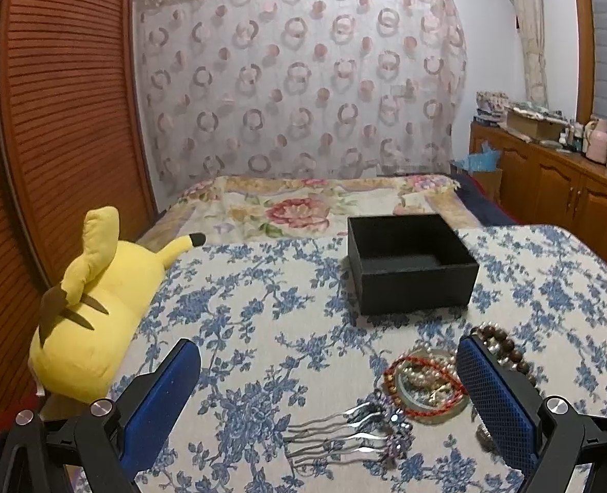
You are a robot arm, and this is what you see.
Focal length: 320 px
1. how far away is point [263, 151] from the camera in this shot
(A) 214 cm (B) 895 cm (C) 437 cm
A
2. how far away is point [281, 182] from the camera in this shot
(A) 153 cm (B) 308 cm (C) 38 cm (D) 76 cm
A
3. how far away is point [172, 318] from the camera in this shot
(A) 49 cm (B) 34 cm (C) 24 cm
B
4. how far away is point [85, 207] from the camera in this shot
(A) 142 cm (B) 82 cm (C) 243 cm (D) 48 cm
B
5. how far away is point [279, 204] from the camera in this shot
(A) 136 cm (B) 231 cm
A
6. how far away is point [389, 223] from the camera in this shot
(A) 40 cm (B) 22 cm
A
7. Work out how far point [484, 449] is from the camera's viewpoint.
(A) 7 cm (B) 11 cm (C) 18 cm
C
